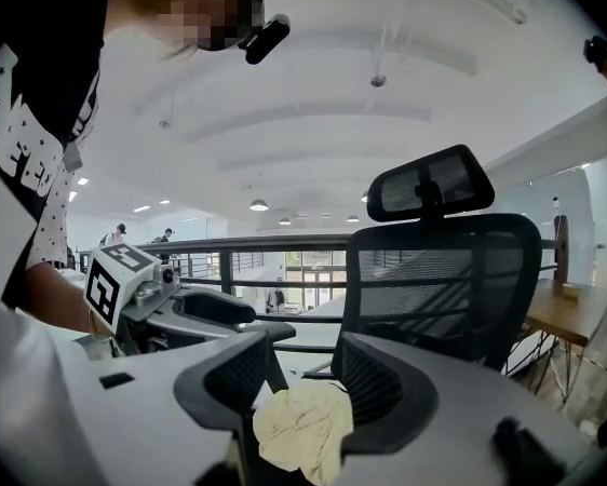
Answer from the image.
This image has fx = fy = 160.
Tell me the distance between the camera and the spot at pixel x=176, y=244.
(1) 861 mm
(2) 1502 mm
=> 1
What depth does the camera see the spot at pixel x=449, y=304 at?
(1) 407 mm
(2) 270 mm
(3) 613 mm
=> 2
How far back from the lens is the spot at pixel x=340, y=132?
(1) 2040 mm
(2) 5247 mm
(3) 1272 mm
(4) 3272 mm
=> 4
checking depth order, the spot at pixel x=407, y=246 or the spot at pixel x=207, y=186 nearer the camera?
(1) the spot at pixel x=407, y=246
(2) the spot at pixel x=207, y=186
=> 1
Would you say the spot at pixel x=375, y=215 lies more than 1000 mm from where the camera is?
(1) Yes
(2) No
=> 2
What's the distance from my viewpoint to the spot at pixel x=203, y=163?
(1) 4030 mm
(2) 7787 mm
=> 1
